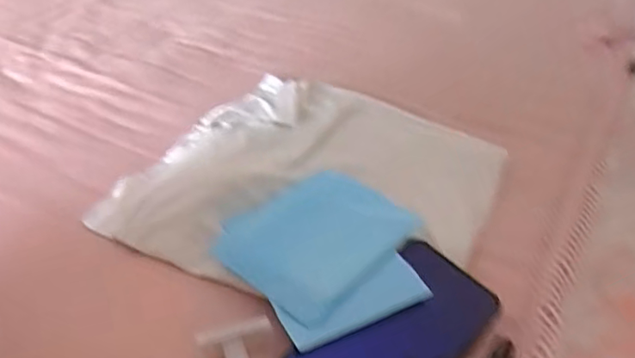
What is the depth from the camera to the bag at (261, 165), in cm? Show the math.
Edge pixels: (83, 221), (505, 152)
Real size across the view ≈ 35.3 cm
Size in pixels = √((505 − 83)² + (221 − 152)²) = 428 px
Focal length ≈ 570 px
Depth = focal length × real size ÷ size in pixels = 570 × 35.3 ÷ 428 = 47.0 cm
